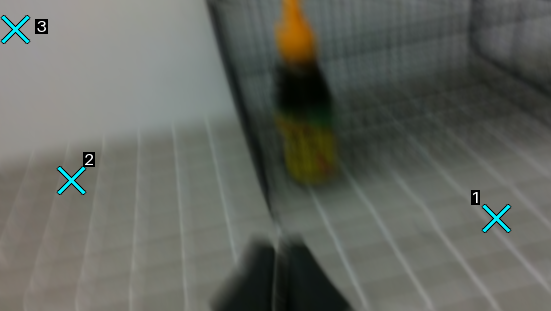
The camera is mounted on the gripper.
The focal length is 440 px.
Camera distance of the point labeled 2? 55.2 centimetres
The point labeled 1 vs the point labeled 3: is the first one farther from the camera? no
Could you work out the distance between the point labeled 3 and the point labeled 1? 55.4 centimetres
